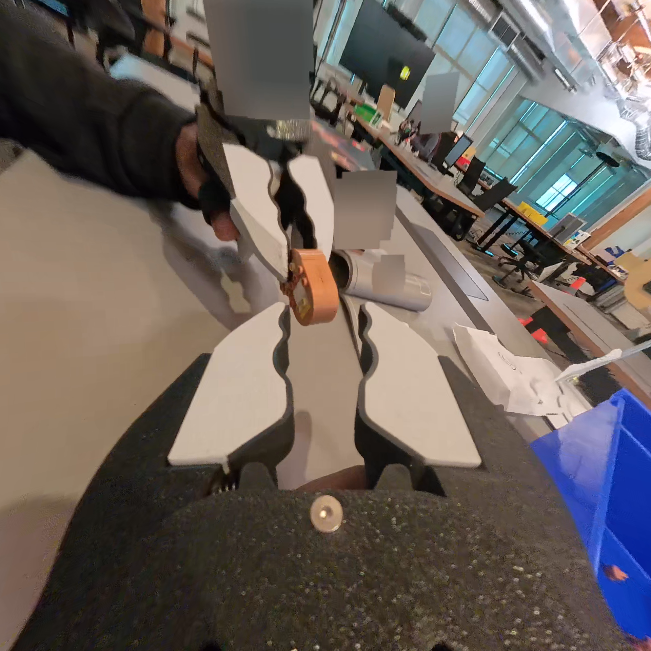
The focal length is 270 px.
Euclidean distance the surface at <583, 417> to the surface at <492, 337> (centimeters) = 17.3
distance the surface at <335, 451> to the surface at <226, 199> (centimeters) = 19.0
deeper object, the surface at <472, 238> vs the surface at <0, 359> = surface at <472, 238>
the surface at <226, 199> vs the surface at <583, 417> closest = surface at <226, 199>
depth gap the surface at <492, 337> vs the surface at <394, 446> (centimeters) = 35.2
